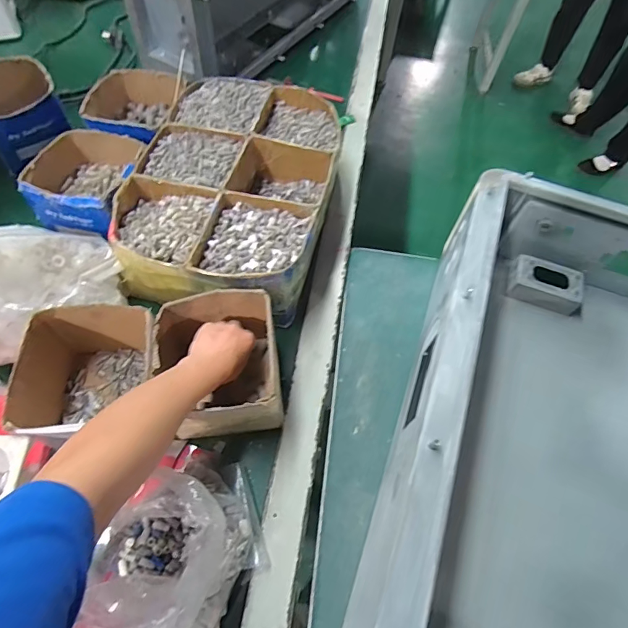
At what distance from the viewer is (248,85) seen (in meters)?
0.722

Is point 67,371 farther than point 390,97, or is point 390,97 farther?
point 390,97

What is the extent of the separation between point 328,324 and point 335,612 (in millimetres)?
343

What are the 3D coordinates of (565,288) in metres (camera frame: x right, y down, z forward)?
(0.371, -0.038, 0.627)

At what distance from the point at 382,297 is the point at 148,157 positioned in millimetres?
414

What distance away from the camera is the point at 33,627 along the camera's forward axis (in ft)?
0.696

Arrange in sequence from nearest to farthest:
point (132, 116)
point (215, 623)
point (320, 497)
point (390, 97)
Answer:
point (215, 623), point (320, 497), point (132, 116), point (390, 97)

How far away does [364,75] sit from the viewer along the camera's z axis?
3.085 ft

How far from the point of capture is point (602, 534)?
0.499 metres

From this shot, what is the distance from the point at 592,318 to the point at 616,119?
5.528 feet

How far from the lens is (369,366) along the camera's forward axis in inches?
24.17

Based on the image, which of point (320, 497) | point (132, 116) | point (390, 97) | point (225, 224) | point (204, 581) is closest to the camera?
point (204, 581)

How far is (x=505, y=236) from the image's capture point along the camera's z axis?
26.16 inches

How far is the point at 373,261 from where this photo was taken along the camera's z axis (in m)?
0.710

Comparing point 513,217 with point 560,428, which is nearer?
point 560,428

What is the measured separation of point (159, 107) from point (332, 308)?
19.34 inches

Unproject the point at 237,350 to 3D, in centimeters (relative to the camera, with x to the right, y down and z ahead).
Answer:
(-8.8, 4.2, 49.5)

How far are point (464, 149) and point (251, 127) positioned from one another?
165.3 centimetres

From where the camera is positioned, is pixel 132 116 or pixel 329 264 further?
pixel 132 116

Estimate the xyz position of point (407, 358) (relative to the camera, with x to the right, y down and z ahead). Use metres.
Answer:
(0.136, 0.064, 0.623)

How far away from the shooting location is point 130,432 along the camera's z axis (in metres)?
0.331

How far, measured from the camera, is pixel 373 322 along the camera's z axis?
65.3 centimetres

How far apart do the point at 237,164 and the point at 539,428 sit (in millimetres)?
558
